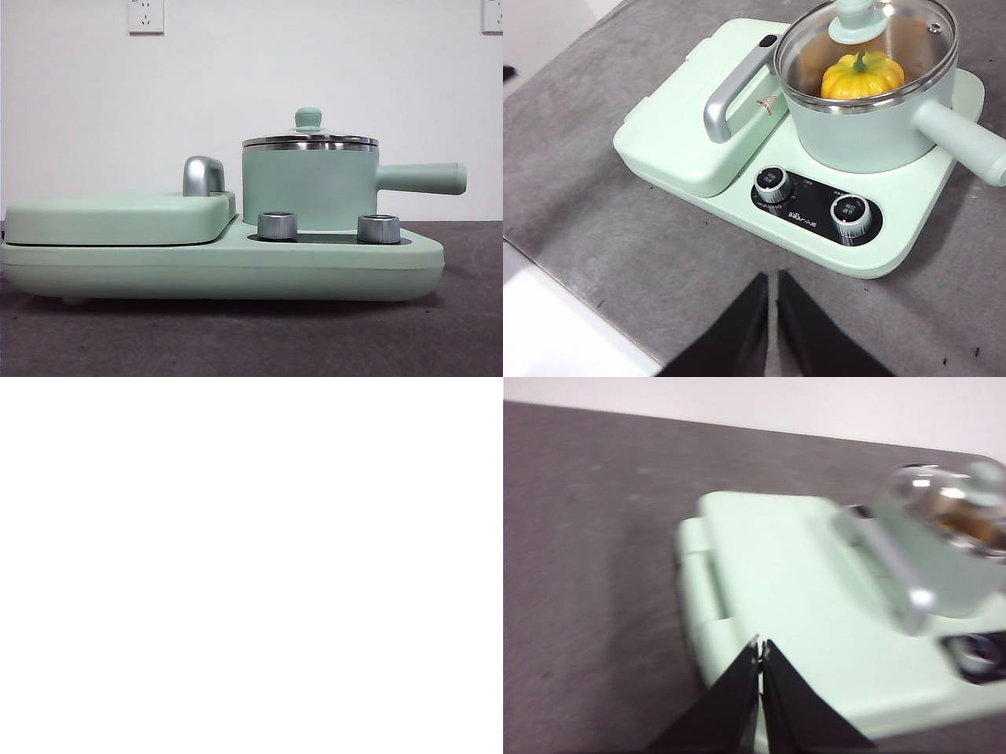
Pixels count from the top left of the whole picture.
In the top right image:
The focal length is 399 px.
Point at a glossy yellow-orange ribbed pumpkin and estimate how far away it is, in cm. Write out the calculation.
Pixel: (861, 77)
Edge pixels: (821, 80), (903, 70)
Span in pixels = √((903 − 821)² + (80 − 70)²) = 83 px
Real span ≈ 7.9 cm
Depth = focal length × real span / span in pixels = 399 × 7.9 / 83 = 38.0 cm
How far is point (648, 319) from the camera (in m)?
0.414
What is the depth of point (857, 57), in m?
0.386
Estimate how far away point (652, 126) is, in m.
0.463
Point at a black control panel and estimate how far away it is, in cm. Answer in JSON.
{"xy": [810, 210], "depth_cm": 36.7}
